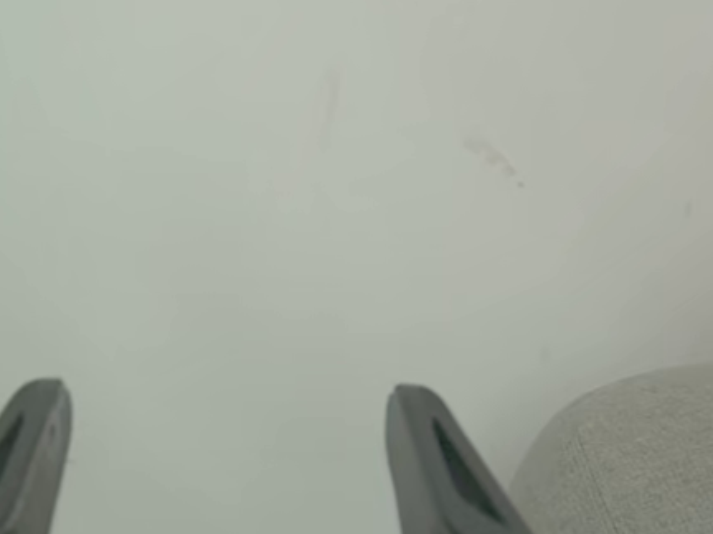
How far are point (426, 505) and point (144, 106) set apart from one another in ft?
1.684

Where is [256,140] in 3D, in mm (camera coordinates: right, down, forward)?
(-72, -87, 569)

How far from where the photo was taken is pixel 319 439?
2.159 feet

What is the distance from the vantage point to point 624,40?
54.8cm

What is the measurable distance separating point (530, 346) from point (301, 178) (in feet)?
0.700

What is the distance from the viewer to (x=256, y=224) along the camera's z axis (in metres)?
0.591

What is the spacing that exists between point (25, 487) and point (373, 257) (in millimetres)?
517

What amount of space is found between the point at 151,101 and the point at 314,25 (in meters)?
0.121

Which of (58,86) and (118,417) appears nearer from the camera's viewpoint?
(58,86)

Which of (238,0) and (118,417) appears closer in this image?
(238,0)

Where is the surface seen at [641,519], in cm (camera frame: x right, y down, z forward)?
(12.7, 11.5, 37.7)

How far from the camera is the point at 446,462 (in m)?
0.097

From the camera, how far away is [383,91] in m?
0.558

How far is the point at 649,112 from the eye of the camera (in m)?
0.564

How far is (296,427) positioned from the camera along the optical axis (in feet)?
2.148

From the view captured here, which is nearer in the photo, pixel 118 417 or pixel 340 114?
pixel 340 114

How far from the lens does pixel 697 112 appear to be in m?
0.564

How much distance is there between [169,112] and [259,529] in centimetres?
36.8

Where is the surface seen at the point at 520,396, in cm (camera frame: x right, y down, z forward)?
(12.3, 10.1, 64.3)

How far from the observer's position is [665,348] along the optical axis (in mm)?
625

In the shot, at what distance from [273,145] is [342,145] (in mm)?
48
